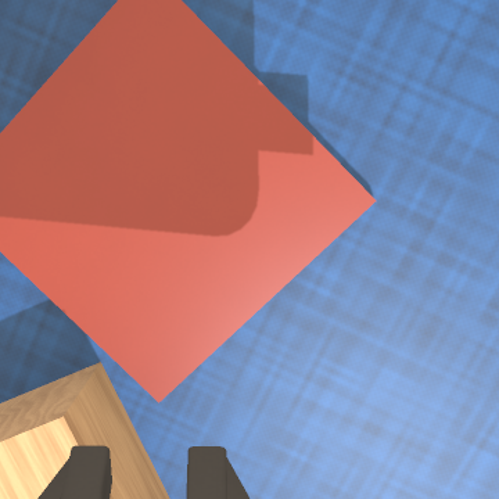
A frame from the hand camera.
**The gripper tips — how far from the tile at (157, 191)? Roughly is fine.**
9 centimetres

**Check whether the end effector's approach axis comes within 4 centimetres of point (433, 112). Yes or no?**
No

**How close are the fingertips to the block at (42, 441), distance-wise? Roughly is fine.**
6 centimetres

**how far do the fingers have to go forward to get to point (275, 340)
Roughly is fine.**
7 centimetres

